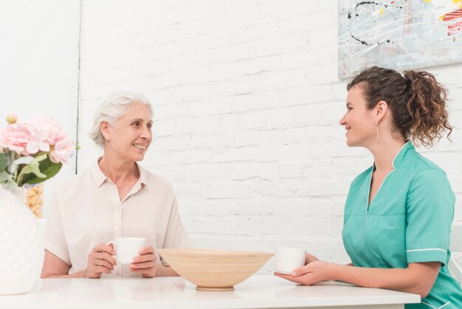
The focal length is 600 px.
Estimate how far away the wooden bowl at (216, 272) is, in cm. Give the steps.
Endpoints: (159, 255), (273, 255)
Actual size ≈ 25.7 cm
Size in pixels = 273 - 159 = 114 px
Depth = focal length · actual size / size in pixels = 600 · 25.7 / 114 = 135.3 cm
